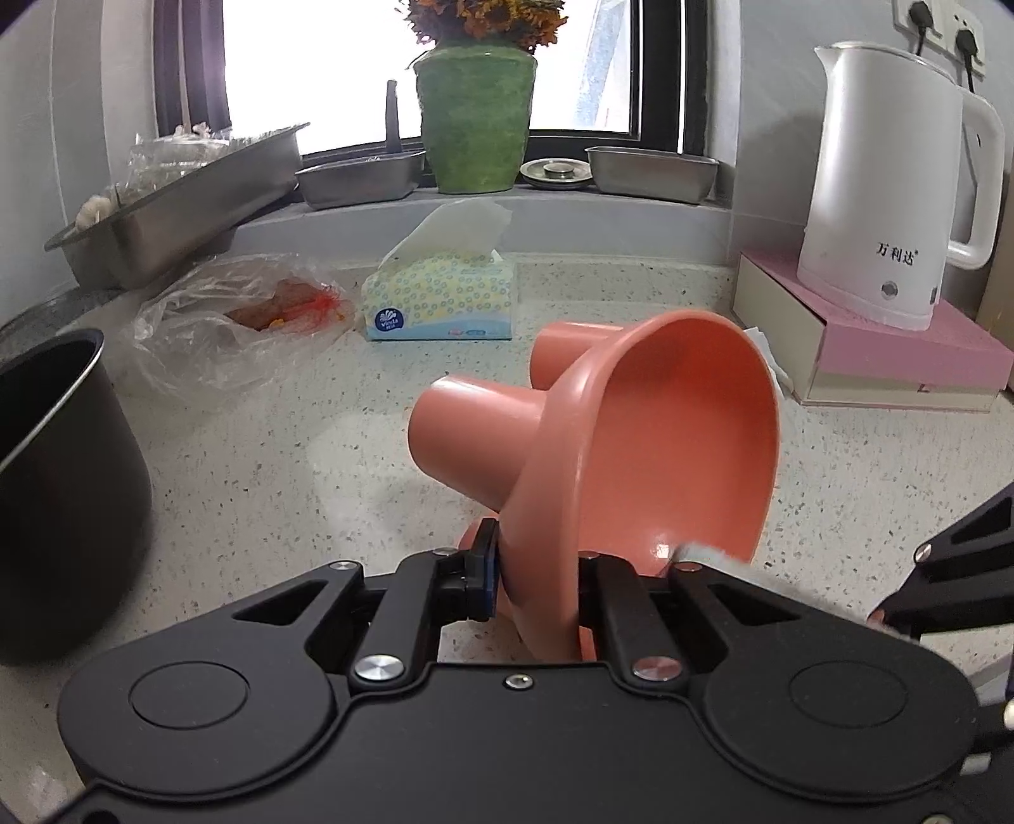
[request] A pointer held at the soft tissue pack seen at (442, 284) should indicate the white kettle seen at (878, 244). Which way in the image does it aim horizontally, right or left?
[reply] right
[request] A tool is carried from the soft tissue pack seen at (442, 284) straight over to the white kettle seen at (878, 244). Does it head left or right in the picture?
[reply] right
